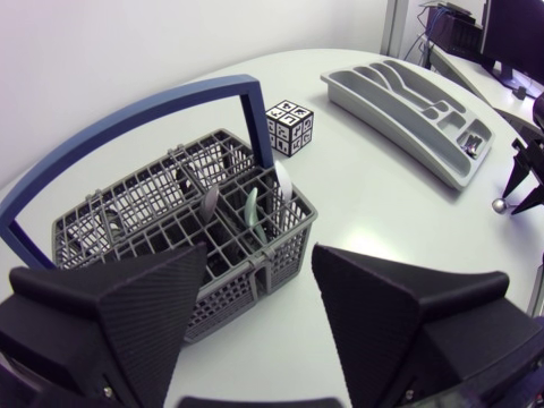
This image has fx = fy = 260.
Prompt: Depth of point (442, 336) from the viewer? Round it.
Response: Around 4 centimeters.

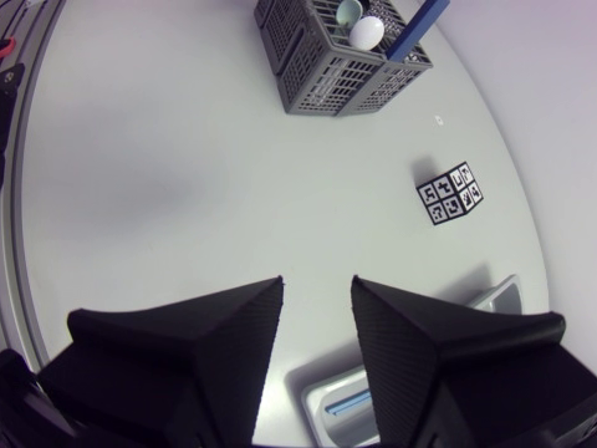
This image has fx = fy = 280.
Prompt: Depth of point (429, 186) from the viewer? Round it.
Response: Around 34 centimeters.

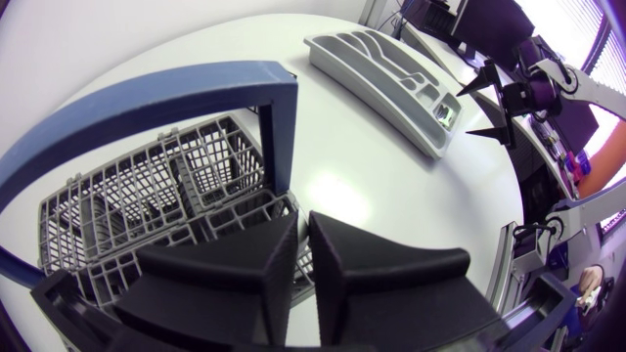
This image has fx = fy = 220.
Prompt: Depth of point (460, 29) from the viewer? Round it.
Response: Around 75 centimeters.

